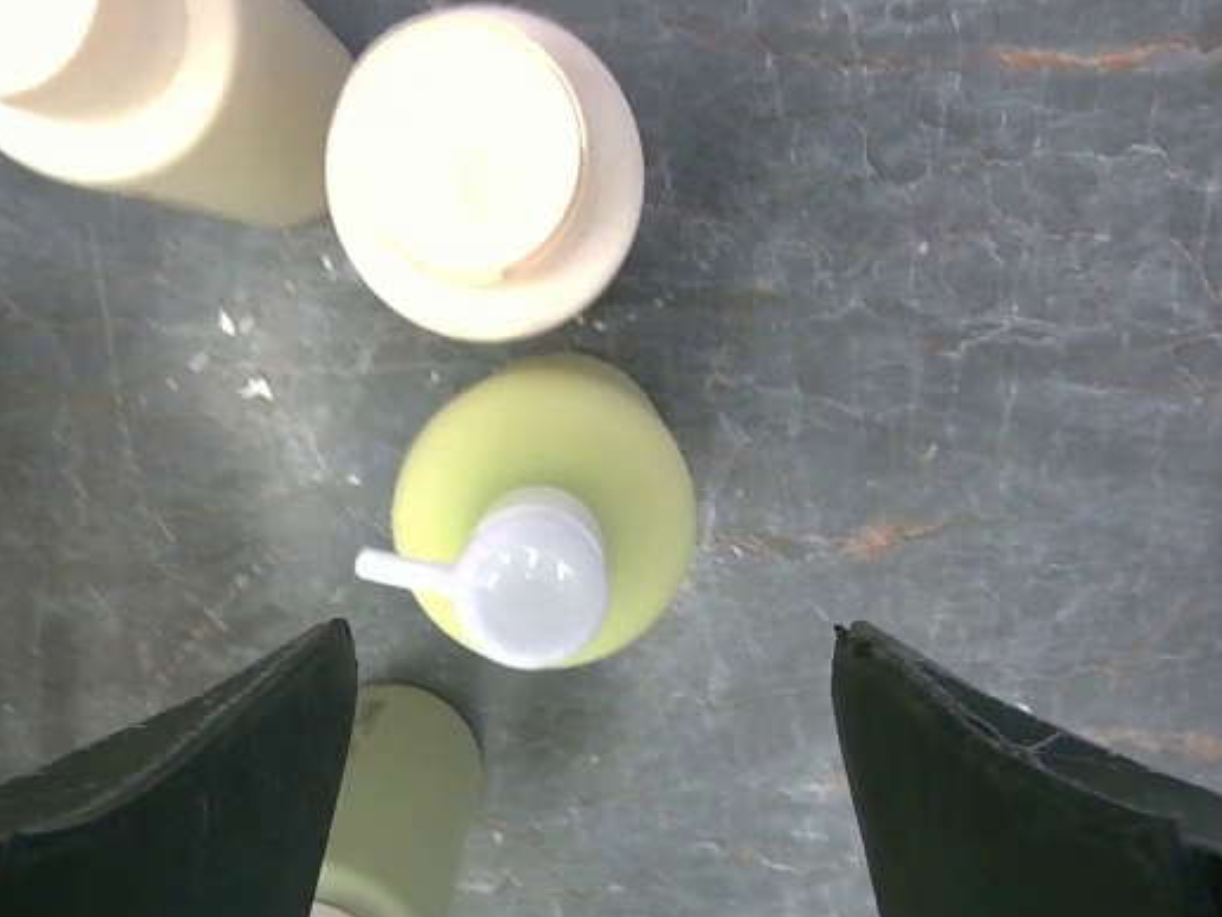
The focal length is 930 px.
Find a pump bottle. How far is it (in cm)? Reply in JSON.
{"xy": [543, 517], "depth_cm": 17.8}
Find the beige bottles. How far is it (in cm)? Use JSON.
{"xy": [124, 84], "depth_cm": 18.0}
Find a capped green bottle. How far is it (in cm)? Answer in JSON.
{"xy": [384, 887], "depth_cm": 24.7}
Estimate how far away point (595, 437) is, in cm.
21.5
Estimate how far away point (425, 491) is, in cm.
22.1
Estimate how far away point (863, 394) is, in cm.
33.3
